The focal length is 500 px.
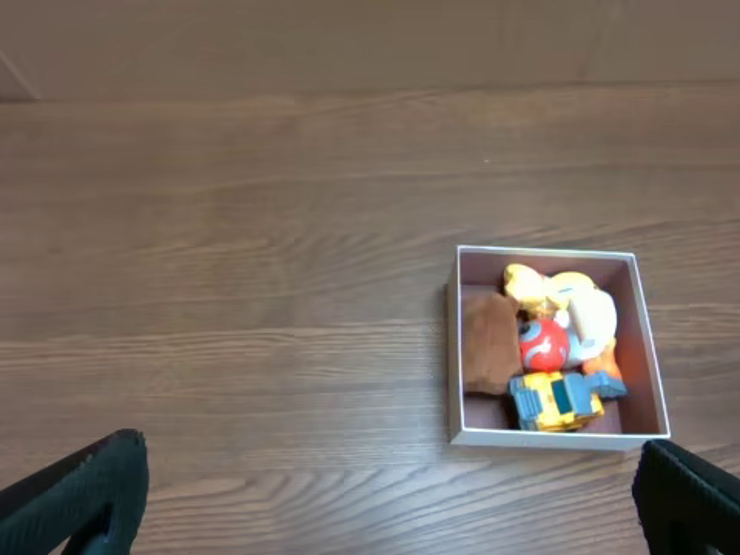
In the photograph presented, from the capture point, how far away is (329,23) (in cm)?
65.0

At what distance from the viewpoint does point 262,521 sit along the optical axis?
497 mm

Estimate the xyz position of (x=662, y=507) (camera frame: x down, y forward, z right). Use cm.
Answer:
(4.0, 8.4, 5.1)

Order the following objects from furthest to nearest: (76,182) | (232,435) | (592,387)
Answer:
(76,182) → (232,435) → (592,387)

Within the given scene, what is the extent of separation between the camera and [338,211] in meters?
0.650

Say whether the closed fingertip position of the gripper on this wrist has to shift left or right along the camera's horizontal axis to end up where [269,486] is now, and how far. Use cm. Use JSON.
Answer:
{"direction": "left", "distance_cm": 10.6}

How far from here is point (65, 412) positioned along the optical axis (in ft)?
1.786

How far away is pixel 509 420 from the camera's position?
20.87 inches

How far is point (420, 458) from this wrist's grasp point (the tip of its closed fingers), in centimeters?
45.5

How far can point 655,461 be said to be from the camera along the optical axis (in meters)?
0.086

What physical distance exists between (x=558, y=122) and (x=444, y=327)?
364mm

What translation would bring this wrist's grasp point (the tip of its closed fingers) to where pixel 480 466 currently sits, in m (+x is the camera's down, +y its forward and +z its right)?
(0.163, 0.420, 0.111)

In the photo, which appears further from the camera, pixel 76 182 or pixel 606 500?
pixel 76 182

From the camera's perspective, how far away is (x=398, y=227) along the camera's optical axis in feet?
2.096

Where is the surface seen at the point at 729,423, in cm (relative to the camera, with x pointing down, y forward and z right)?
(16.1, 52.8, 39.9)

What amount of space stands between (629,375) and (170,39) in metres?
0.691

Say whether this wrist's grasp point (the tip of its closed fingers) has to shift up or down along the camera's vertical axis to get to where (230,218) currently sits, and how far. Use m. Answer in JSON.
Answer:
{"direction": "up", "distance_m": 0.110}

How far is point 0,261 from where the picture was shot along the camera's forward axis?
624 mm

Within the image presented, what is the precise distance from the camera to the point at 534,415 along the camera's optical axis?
0.462 metres

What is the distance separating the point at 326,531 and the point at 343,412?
11.6 centimetres

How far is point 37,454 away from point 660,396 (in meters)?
0.622

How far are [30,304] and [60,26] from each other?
0.350 meters

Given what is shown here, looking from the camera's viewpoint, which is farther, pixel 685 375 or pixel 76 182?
pixel 76 182

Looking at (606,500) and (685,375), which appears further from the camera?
(685,375)

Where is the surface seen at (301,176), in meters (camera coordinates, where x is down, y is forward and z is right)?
(-0.135, 0.675, -0.090)

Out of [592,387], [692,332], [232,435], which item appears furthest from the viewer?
[692,332]

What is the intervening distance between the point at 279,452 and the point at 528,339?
281 mm
